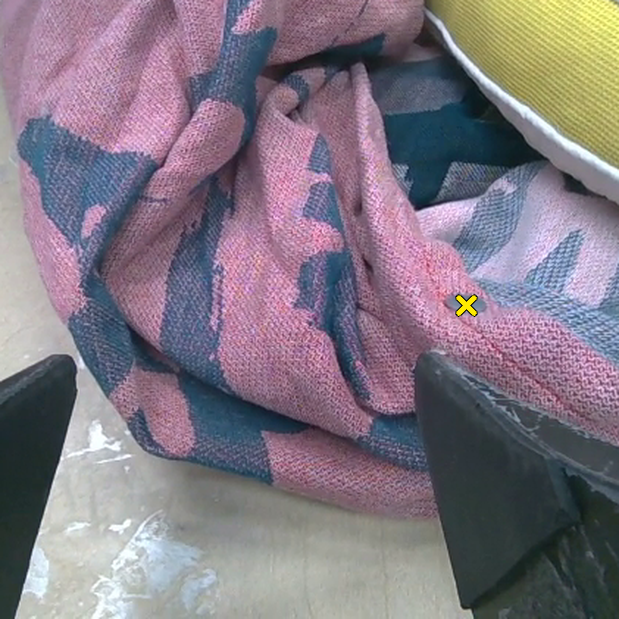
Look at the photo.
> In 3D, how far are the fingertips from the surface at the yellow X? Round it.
3 inches.
